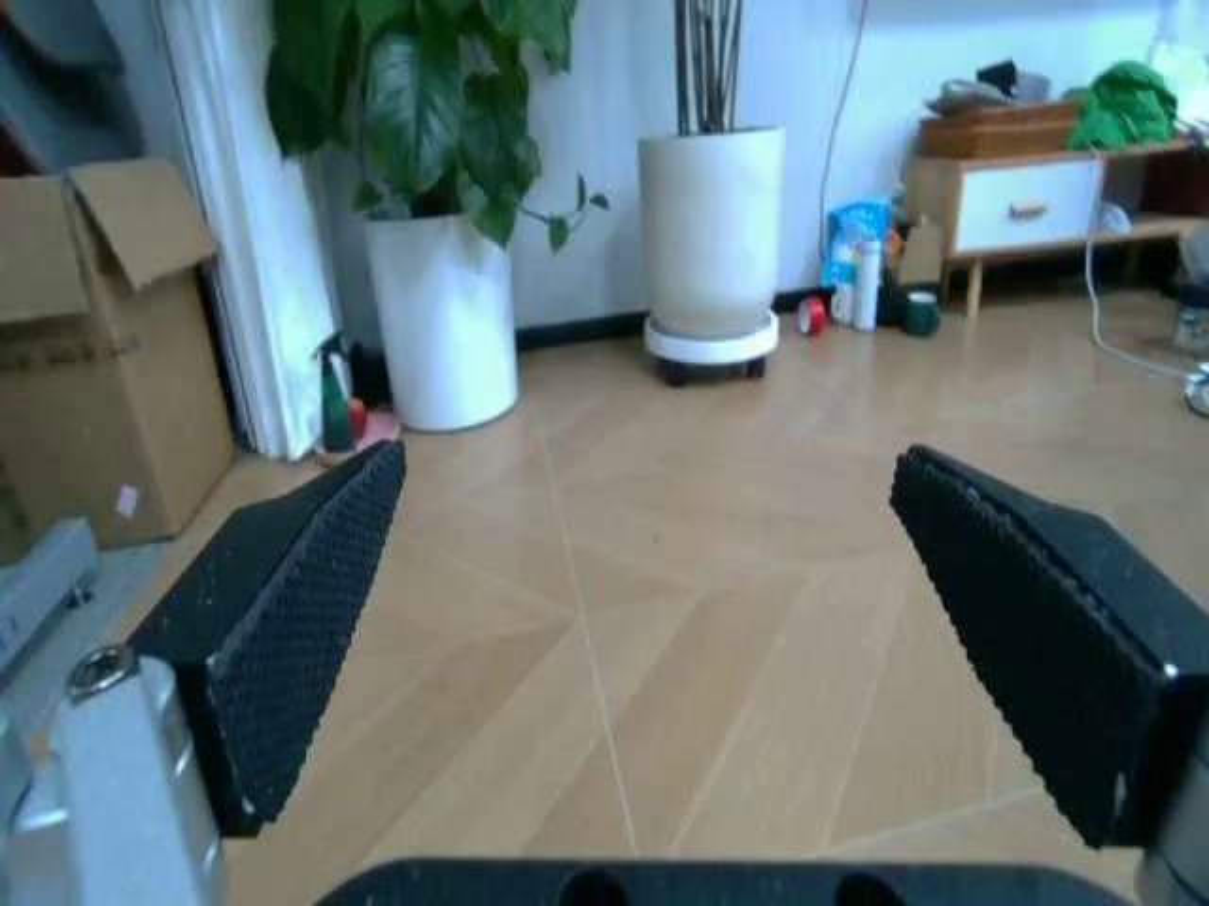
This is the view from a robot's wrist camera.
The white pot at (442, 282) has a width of 0.33 meters.
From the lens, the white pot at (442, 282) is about 1.49 meters away.
